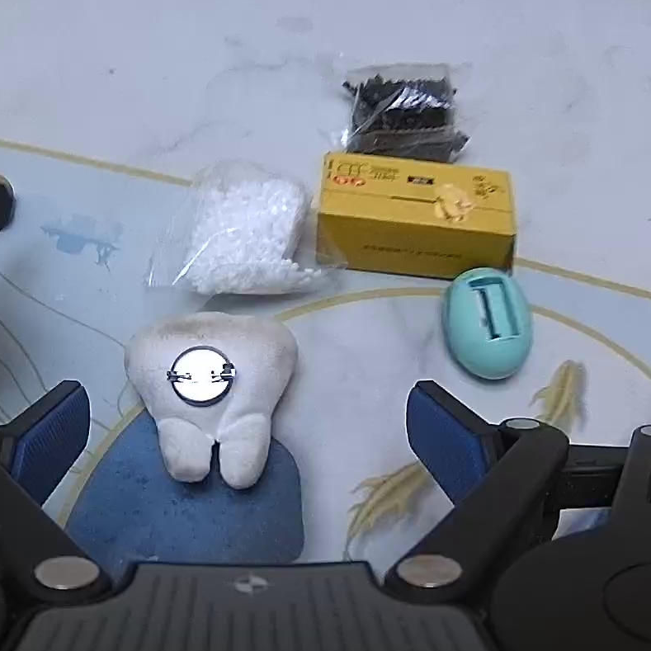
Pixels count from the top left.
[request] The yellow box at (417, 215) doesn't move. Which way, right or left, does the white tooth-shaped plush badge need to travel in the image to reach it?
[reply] right
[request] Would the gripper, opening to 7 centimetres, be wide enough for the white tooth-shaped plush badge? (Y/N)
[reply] Y
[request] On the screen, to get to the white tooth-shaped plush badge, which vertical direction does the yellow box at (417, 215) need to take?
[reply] down
